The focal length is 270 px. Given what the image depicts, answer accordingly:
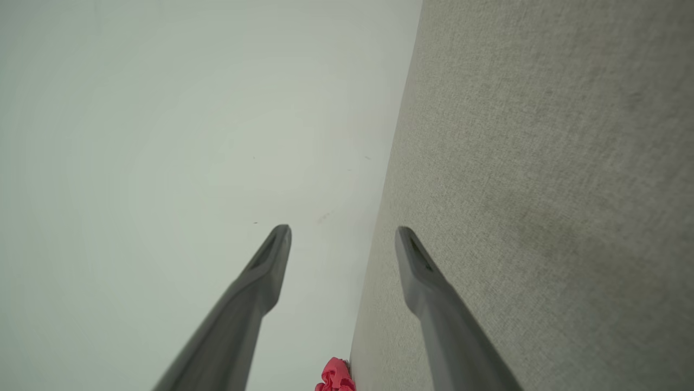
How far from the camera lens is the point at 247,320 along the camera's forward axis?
0.070m

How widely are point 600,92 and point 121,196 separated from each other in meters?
0.735

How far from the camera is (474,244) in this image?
167 mm

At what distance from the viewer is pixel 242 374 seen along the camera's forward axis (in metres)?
0.064

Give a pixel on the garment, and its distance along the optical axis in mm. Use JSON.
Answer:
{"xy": [335, 376], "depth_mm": 543}

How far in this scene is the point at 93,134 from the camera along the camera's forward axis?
49.3 centimetres

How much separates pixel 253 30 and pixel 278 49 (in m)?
0.050

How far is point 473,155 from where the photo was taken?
0.176 metres

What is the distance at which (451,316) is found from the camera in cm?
7.0

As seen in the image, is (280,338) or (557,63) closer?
(557,63)

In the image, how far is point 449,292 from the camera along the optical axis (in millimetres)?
77

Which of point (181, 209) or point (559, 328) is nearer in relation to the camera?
point (559, 328)

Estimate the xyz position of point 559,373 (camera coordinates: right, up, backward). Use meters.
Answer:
(0.092, -0.077, -0.110)

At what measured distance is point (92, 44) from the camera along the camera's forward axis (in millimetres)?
426

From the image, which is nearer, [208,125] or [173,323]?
[208,125]

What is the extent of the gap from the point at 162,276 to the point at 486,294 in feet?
2.505

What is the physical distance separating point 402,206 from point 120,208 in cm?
61.4

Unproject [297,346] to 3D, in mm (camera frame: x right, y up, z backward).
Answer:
(-154, -489, -857)
